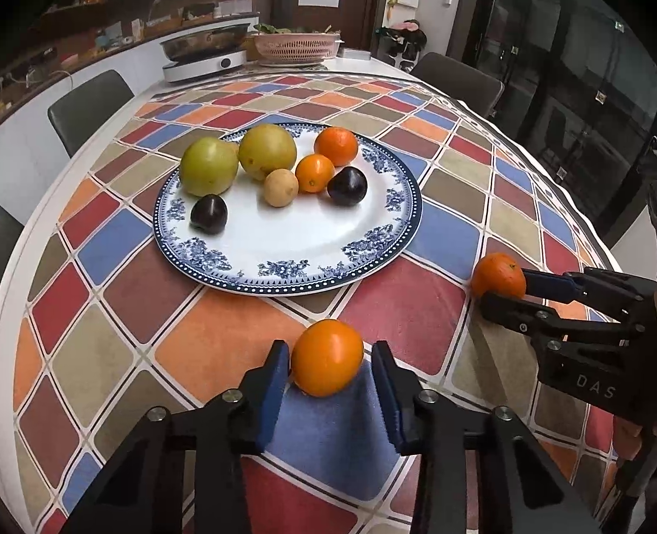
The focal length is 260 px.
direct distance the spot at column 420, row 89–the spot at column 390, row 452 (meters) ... 0.729
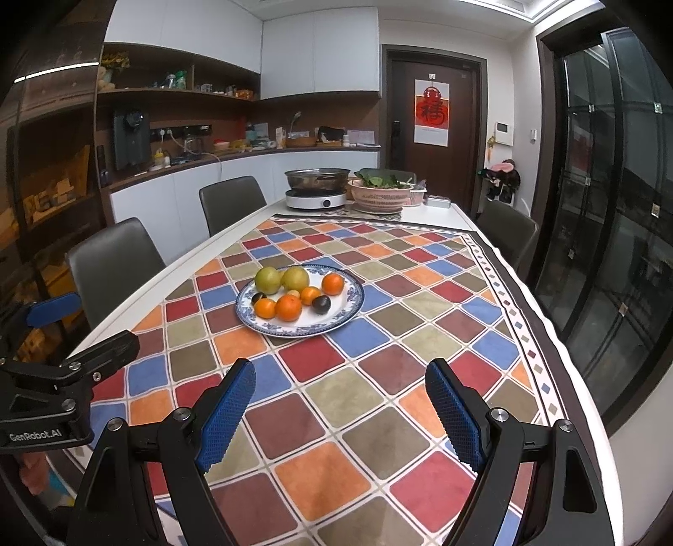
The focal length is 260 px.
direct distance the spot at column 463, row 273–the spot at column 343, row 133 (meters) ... 2.015
